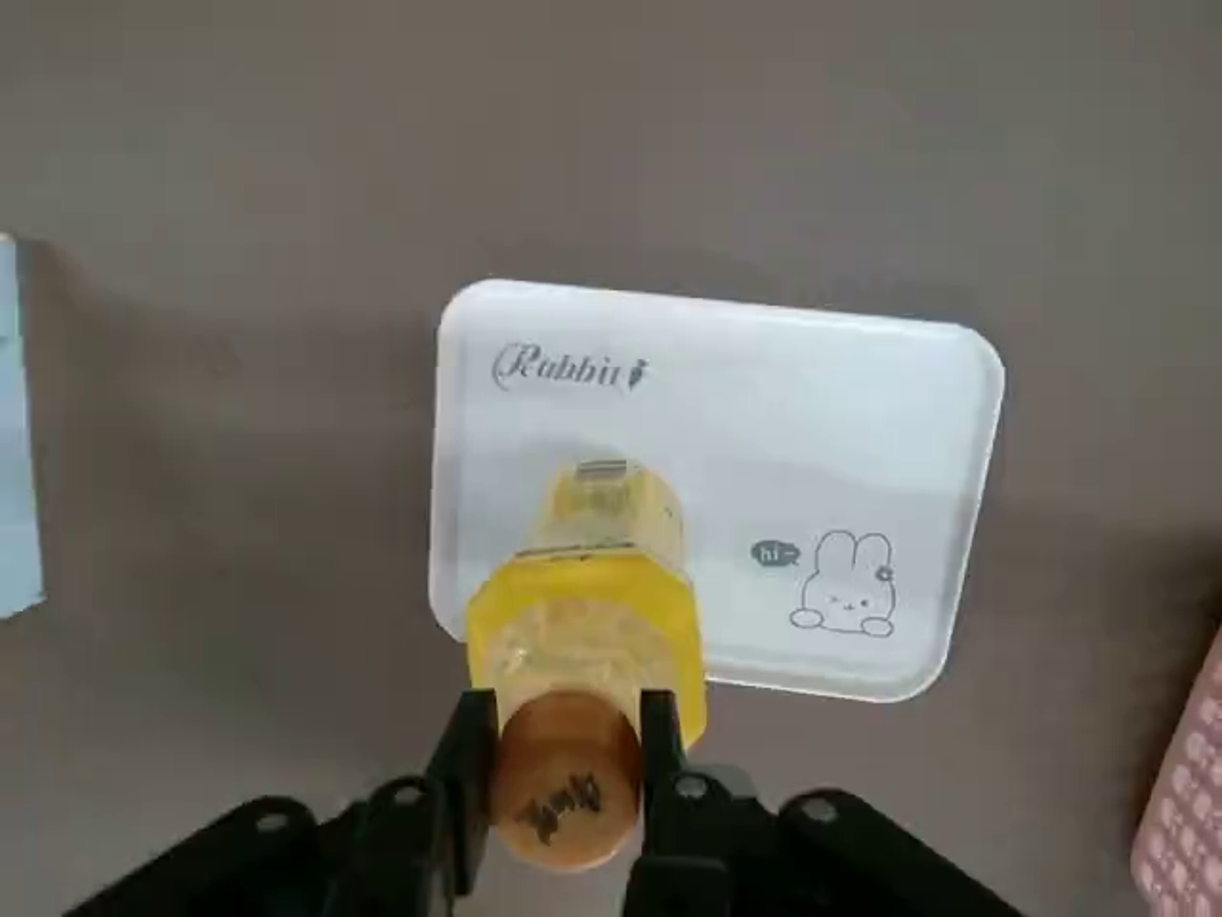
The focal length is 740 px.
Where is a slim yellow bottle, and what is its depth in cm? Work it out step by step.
Position in the image: (587, 621)
Edges: (472, 683), (700, 646)
Size in pixels = sqrt((700 - 472)^2 + (683 - 646)^2) = 231 px
True size: about 5.8 cm
Depth = focal length * true size / size in pixels = 740 * 5.8 / 231 = 18.6 cm
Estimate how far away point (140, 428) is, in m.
0.456
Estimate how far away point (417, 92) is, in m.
0.395
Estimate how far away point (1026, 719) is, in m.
0.435
